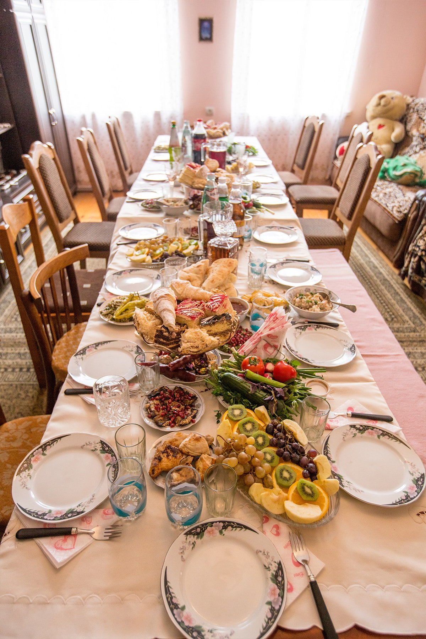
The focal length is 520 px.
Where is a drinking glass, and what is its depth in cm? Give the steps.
Position in the image: (127, 487)
Opposite edges: (124, 457), (130, 520)
Size in the image = √((130 − 124)² + (520 − 457)²) = 63 px
Physical size ≈ 12.2 cm
Distance = focal length × physical size ÷ size in the image = 520 × 12.2 ÷ 63 = 100.7 cm
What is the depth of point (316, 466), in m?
1.036
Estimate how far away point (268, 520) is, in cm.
100.3
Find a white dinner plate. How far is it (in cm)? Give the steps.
Position in the image: (63, 477)
Opposite edges: (17, 507), (110, 447)
Size in the image = √((110 − 17)² + (507 − 447)²) = 111 px
Physical size ≈ 22.5 cm
Distance = focal length × physical size ÷ size in the image = 520 × 22.5 ÷ 111 = 105.4 cm
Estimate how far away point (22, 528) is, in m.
0.975
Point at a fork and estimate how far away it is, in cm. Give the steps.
Position in the image: (65, 531)
Opposite edges: (16, 533), (121, 531)
Size in the image = √((121 − 16)² + (533 − 531)²) = 105 px
Physical size ≈ 19.2 cm
Distance = focal length × physical size ÷ size in the image = 520 × 19.2 ÷ 105 = 95.1 cm
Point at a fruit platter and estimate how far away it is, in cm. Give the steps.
Position in the image: (277, 466)
Opposite edges: (223, 414), (331, 519)
Size in the image = √((331 − 223)² + (519 − 414)²) = 151 px
Physical size ≈ 29.7 cm
Distance = focal length × physical size ÷ size in the image = 520 × 29.7 ÷ 151 = 102.3 cm
